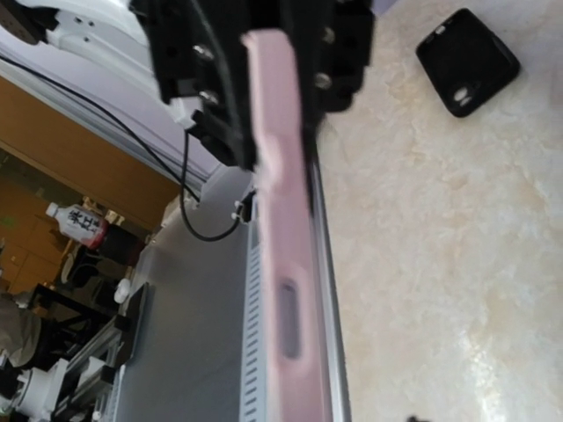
Pixel <43, 321> vs the black phone case at pixel <466, 61>: is the first one nearer the camera? Answer yes or no.
=> No.
How big is the depth gap between pixel <64, 346> and pixel <98, 383>? Round it.
=> Close to 248 cm.
depth from camera for pixel <373, 99>
Round it.
=> The camera is 52 cm from pixel <373, 99>.
Calculate the distance from pixel <43, 321> to the black phone case at pixel <466, 61>. Round it.
=> Roughly 293 cm.
Pixel <64, 346> from pixel <98, 383>, distance? Round it.
=> It's about 291 cm.
Can you tell if pixel <161, 345> is more than 100 cm away from the camera? Answer yes or no.
=> No.
Is pixel <74, 87> or is pixel <401, 23> the farther one from the camera?
=> Pixel <74, 87> is the farther one.
In the actual world, pixel <401, 23> is how far from pixel <373, 99>? Round it.
=> The distance is about 14 cm.
